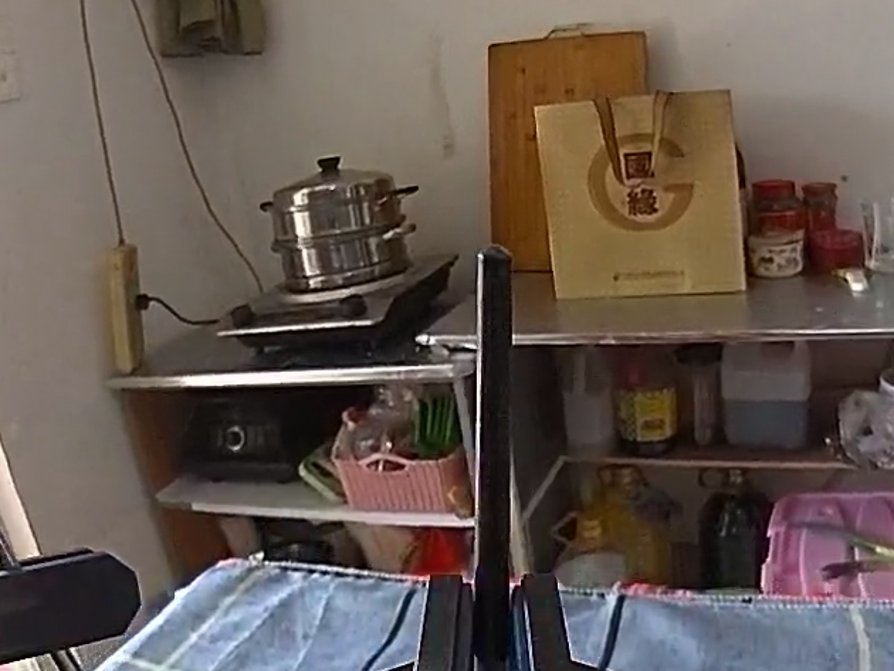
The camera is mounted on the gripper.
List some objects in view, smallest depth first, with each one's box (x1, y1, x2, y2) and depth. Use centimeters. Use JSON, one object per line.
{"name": "brown paper bag", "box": [535, 91, 746, 299], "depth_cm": 132.9}
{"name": "pink plastic basket", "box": [333, 451, 473, 516], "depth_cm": 142.7}
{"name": "wooden cutting board", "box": [487, 31, 650, 272], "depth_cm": 156.7}

